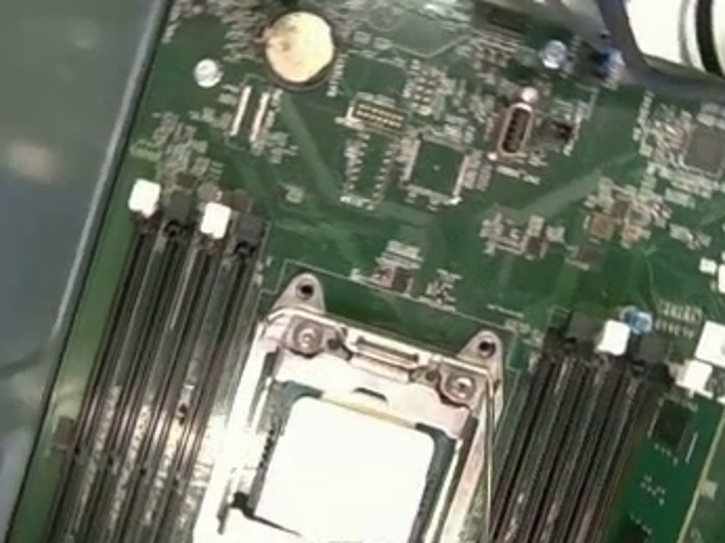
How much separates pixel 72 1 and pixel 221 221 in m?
0.072

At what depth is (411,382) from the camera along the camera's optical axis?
0.242m

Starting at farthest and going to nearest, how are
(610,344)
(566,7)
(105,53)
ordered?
(566,7) → (610,344) → (105,53)

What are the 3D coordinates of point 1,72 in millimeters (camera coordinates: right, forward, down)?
(-67, 149, -37)

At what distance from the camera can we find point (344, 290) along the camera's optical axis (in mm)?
245

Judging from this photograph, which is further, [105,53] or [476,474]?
[476,474]

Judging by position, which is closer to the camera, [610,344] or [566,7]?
[610,344]

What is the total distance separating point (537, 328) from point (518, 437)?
3.2cm

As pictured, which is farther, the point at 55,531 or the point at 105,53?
the point at 55,531

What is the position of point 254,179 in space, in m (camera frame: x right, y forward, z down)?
(-0.032, 0.243, -0.027)

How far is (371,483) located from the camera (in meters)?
0.240

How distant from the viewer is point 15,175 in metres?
0.173

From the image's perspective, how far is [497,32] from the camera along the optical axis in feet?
0.798

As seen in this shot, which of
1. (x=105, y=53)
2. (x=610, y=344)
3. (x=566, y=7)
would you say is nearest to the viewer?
(x=105, y=53)

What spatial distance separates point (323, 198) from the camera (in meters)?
0.244

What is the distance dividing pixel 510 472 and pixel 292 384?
69mm

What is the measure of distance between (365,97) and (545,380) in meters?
0.097

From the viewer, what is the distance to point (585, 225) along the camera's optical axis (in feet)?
0.811

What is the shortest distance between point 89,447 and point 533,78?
0.169 m

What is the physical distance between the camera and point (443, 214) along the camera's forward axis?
245 millimetres

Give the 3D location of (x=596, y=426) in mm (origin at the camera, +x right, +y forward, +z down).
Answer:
(68, 245, 45)

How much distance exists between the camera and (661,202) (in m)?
0.248

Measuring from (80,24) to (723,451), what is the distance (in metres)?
0.214
